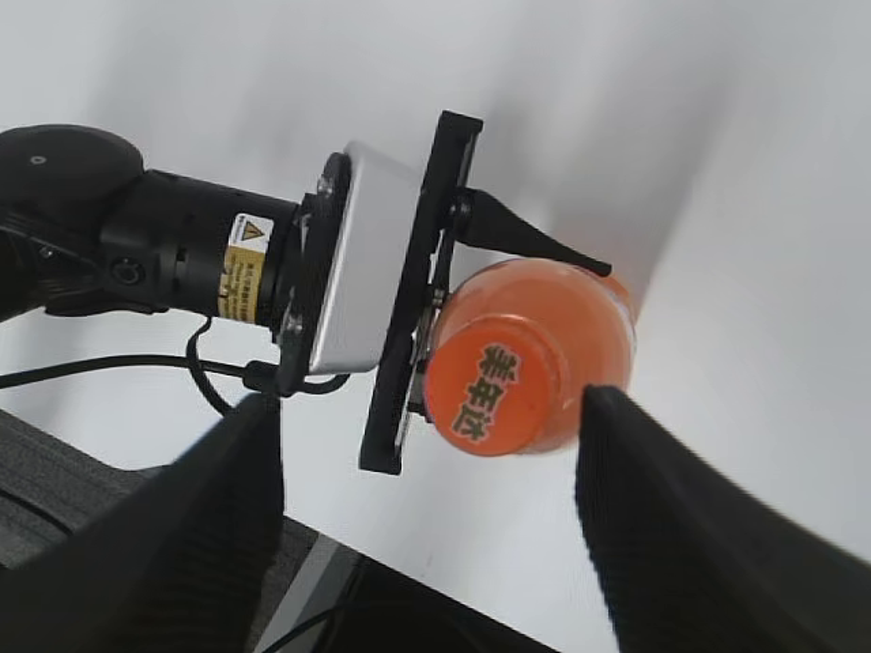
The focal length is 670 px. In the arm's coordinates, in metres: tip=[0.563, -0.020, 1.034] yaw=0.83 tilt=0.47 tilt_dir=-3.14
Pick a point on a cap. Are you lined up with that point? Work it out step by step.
Cap: pixel (493, 385)
Going straight down, the gripper lands at: (469, 408)
Gap right in the picture ~ 0.005 m
Gap up in the picture ~ 0.005 m
Picture right, in the arm's axes = (cos(yaw), sin(yaw)) = (cos(0.83), sin(0.83)) = (0.675, 0.738)
Picture up, in the arm's axes = (-sin(yaw), cos(yaw)) = (-0.738, 0.675)
Move = gap right * picture right + gap up * picture up = 0.005 * (0.675, 0.738) + 0.005 * (-0.738, 0.675) = (0.000, 0.007) m
Target = tip + move = (0.563, -0.020) + (0.000, 0.007) = (0.563, -0.013) m
Length of the move = sqrt(0.000**2 + 0.007**2) = 0.007 m
Lined up (within 0.02 m)? 0.007 < 0.02, so yes
